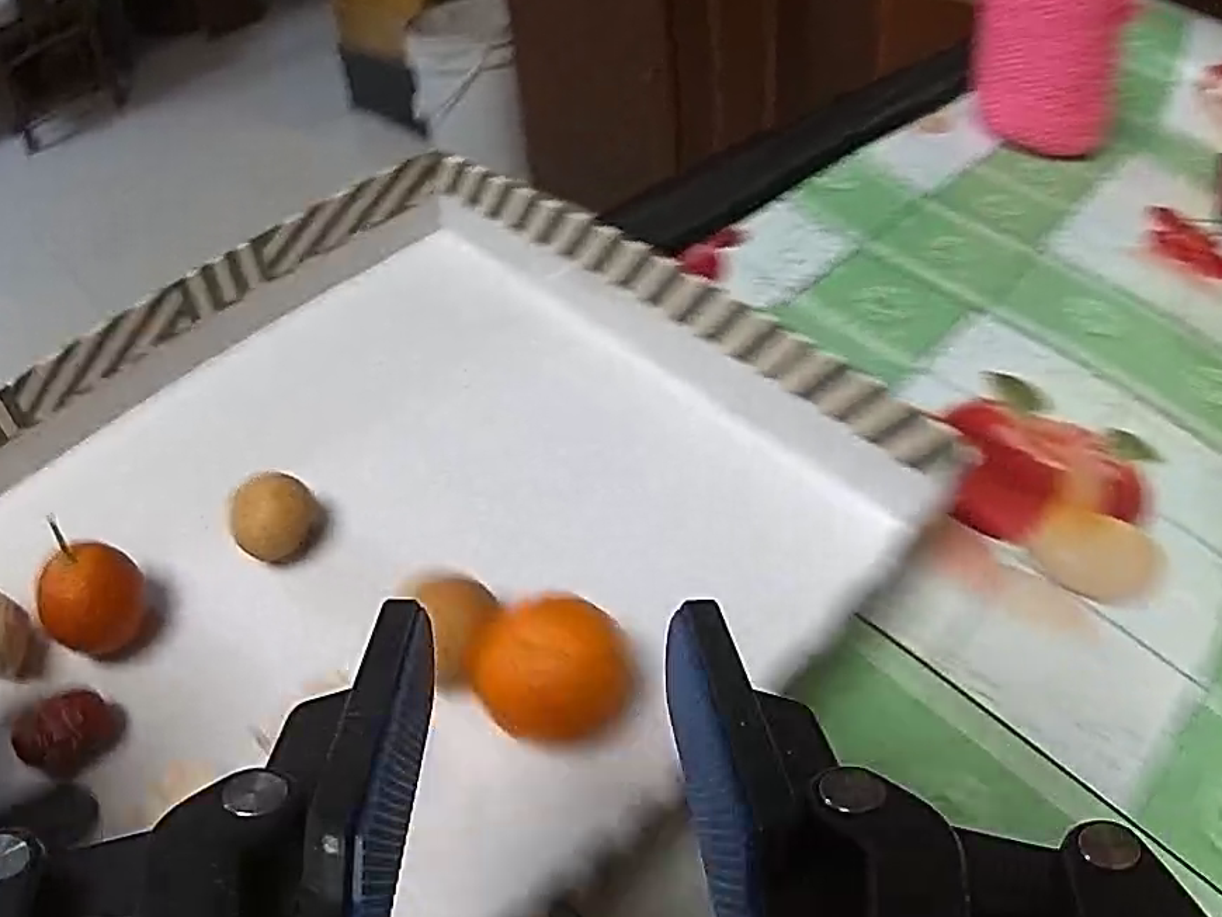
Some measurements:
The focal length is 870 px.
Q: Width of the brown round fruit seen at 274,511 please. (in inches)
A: 1.0 in.
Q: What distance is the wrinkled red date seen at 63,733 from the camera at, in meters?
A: 0.184 m.
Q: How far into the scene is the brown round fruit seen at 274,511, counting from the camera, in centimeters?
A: 22.3 cm.
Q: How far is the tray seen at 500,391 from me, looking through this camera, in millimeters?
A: 276 mm.
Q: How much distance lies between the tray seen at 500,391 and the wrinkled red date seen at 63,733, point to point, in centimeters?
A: 16.6 cm.
